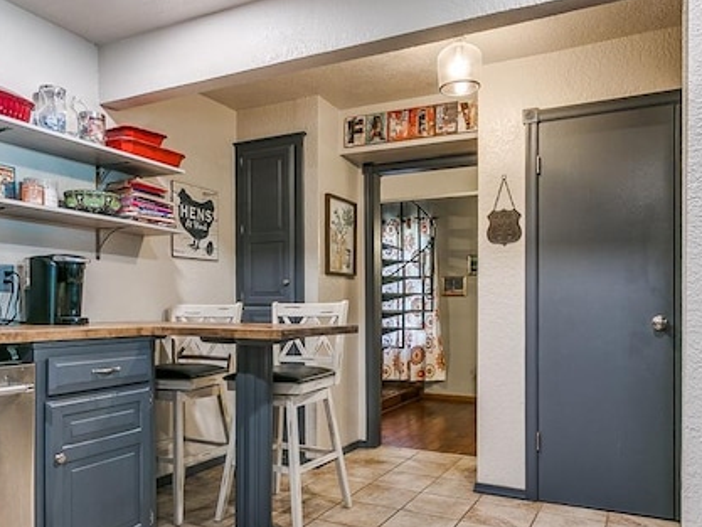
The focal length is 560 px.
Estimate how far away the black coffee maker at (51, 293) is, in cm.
239.5
